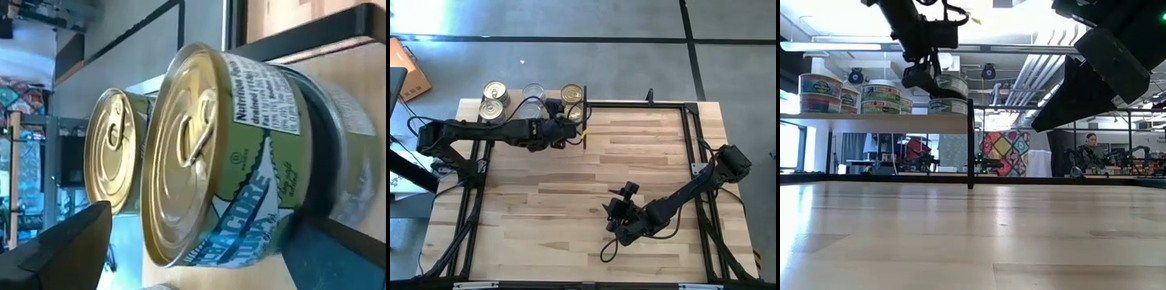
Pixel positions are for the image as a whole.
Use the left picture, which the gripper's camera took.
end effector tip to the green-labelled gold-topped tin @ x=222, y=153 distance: 32 mm
